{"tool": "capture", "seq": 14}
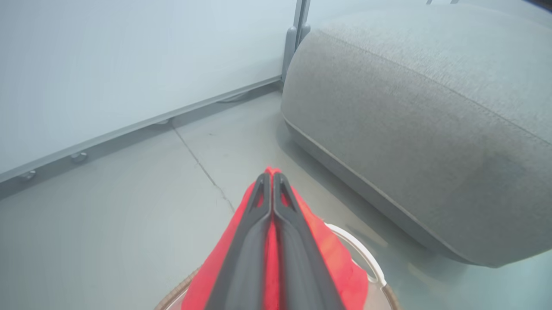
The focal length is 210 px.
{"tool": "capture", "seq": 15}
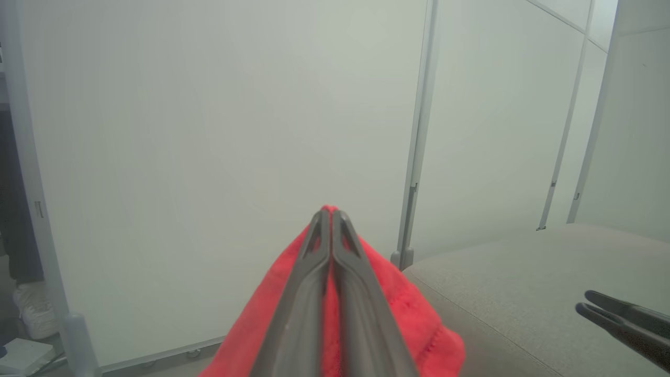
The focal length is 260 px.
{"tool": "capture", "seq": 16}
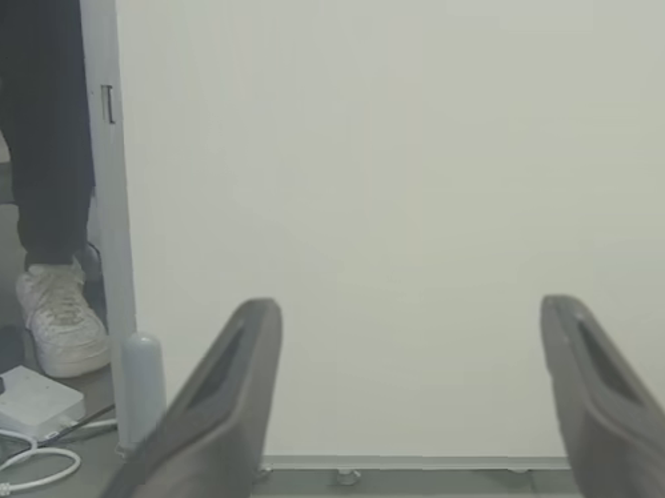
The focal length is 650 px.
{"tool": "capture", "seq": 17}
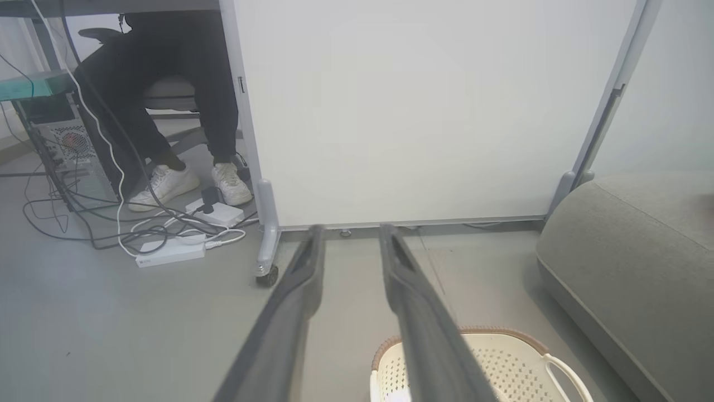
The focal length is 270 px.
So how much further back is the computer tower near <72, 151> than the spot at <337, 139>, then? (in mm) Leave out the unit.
233
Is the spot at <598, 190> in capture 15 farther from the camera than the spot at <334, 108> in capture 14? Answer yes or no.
Yes
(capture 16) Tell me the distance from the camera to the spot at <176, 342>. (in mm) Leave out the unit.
754
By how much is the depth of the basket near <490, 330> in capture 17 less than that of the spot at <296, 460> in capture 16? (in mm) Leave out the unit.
336
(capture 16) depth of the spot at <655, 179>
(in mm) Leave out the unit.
671
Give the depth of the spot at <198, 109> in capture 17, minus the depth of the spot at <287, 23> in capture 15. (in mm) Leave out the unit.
444
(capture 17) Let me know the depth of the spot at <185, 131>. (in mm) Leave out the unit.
1453
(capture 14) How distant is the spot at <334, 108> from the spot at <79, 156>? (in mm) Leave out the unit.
691
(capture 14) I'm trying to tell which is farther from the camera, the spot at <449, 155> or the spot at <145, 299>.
spot at <145, 299>
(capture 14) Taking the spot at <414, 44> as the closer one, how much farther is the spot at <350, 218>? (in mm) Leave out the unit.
188
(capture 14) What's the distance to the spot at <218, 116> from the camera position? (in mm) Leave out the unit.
752
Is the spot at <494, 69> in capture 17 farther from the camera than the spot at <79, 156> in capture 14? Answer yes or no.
Yes
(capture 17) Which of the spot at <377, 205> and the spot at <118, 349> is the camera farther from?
spot at <377, 205>
